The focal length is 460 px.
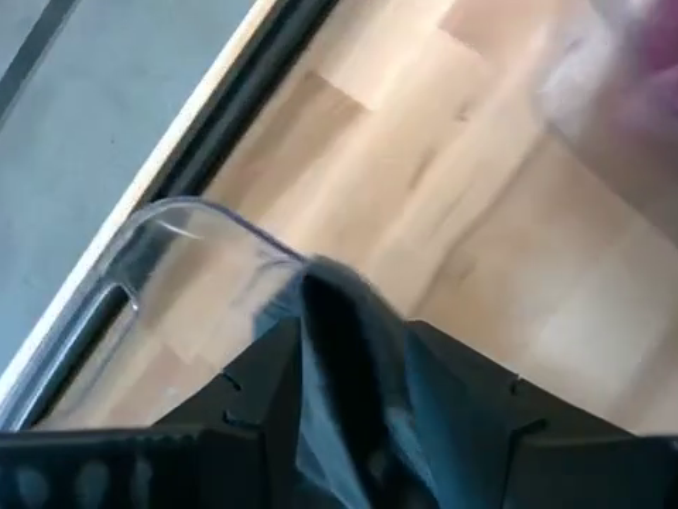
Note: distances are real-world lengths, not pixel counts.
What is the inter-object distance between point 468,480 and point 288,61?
0.773ft

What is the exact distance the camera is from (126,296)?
26.5 cm

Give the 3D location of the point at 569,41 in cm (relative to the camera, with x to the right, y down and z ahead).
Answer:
(11.4, -10.5, 23.1)

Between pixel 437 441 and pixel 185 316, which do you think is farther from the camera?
pixel 185 316

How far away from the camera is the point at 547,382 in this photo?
22.5 cm

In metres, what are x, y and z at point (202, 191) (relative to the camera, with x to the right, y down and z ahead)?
(-0.079, -0.036, 0.260)

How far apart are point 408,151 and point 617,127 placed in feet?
0.326

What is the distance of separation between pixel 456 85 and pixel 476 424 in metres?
0.206

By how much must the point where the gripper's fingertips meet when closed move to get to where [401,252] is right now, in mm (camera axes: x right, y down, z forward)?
(27, -21, 130)

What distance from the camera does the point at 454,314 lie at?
0.768ft

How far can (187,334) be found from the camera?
0.849ft

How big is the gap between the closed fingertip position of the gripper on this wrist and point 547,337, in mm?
152

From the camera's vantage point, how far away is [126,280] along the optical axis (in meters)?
0.263

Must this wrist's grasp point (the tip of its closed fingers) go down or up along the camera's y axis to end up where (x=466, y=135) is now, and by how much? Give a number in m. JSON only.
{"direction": "up", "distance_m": 0.081}

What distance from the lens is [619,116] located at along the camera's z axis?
0.225 meters

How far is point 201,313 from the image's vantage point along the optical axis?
25.8 centimetres

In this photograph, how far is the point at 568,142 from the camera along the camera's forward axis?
229 mm

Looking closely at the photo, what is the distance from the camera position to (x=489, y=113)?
236mm

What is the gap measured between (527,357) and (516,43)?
0.515 feet

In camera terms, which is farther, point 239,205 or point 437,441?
point 239,205

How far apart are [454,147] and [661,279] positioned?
0.115 metres

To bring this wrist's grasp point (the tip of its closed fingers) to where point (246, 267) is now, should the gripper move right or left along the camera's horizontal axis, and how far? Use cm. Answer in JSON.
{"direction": "left", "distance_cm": 5.7}

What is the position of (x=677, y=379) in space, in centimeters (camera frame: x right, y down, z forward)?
(15.6, 5.8, 21.6)

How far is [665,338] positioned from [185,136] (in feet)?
0.865
